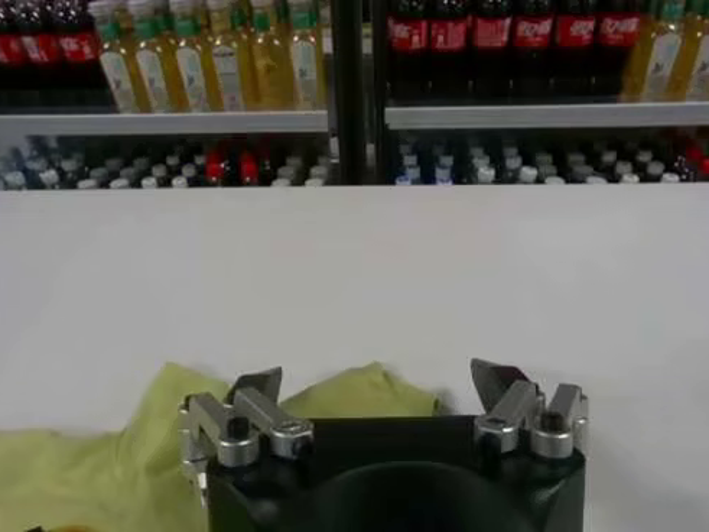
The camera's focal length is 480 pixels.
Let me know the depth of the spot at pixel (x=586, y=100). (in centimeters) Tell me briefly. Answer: About 84.0 cm.
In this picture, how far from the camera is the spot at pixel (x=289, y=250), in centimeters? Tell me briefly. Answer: I'd say 35.3 cm.
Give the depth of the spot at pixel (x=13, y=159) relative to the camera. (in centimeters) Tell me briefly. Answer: Depth: 118.5 cm.
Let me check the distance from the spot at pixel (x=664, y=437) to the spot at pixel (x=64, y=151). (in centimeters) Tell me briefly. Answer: That's roughly 131.6 cm.
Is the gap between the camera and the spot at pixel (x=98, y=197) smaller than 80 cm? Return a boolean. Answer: true
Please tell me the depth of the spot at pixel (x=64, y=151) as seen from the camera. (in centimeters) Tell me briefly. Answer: Approximately 116.3 cm.
